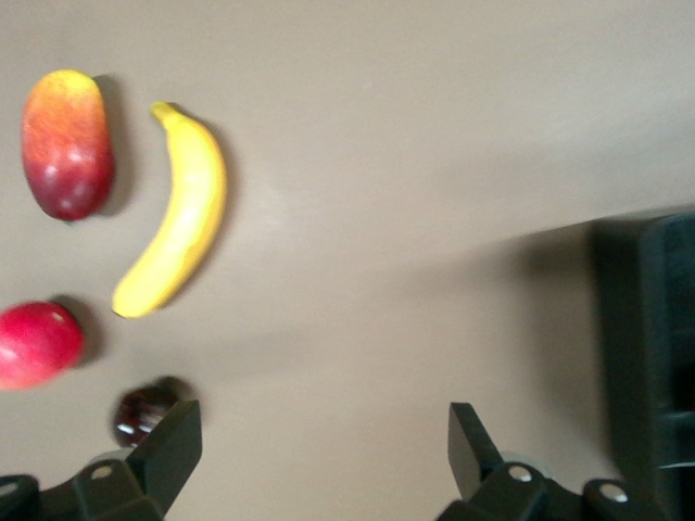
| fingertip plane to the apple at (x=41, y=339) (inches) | 8 |
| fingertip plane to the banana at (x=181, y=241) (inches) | 7 |
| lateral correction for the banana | left |
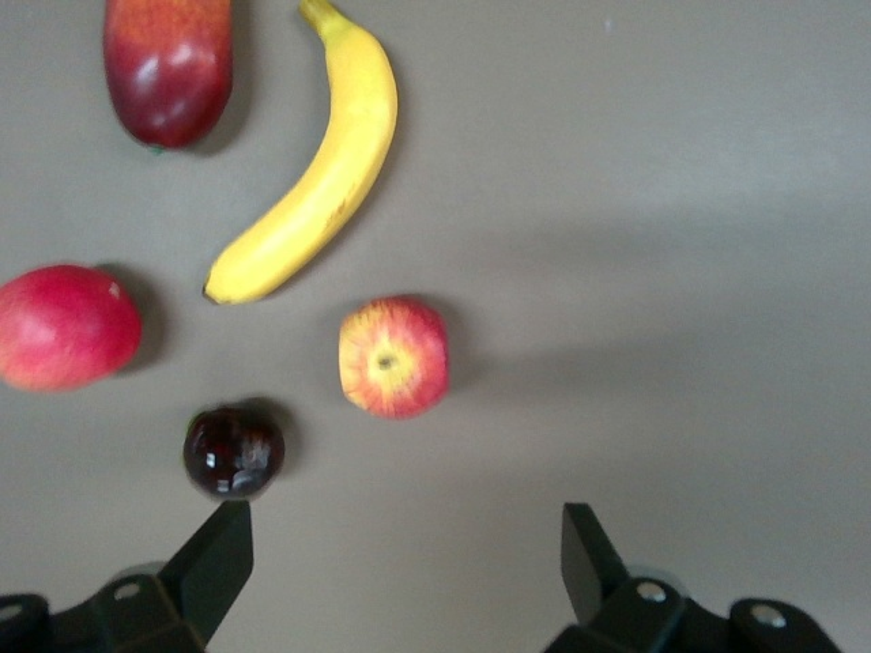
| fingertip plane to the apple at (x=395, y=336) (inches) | 5 |
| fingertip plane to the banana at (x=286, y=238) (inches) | 6 |
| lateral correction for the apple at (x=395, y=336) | left |
